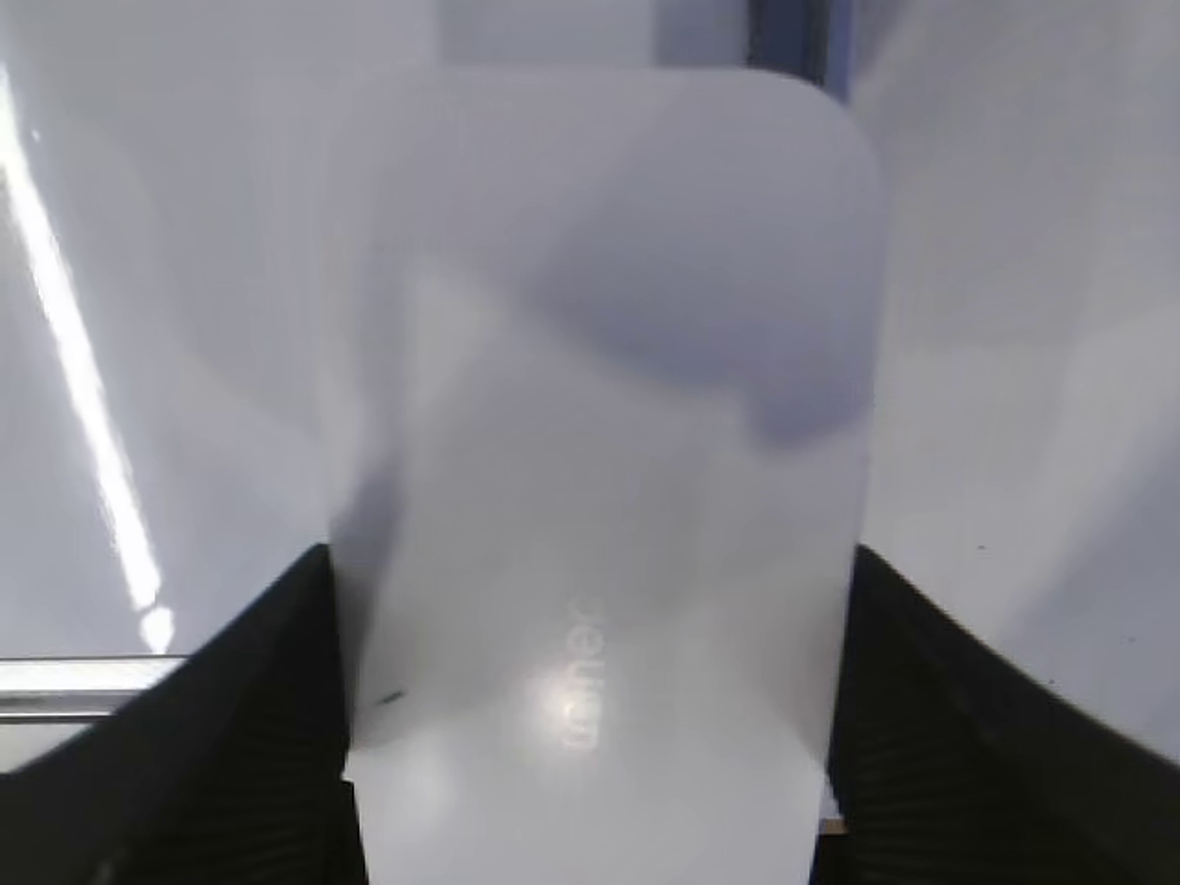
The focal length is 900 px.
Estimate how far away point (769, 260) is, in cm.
9.4
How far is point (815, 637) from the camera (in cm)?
10.9
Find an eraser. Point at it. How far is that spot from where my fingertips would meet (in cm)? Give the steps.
Where the fingertips would meet: at (585, 598), depth: about 12.1 cm
Eraser: at (598, 424), depth: about 9.9 cm
Forward = object depth - fingertip depth = 9.9 - 12.1 = -2.2 cm
Right of the fingertips: about 0.2 cm
Down from the fingertips: about -2.4 cm
Distance = sqrt(forward^2 + right^2 + down^2) = sqrt((-2.2)^2 + 0.2^2 + (-2.4)^2) = 3.3 cm
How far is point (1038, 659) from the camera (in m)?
0.237
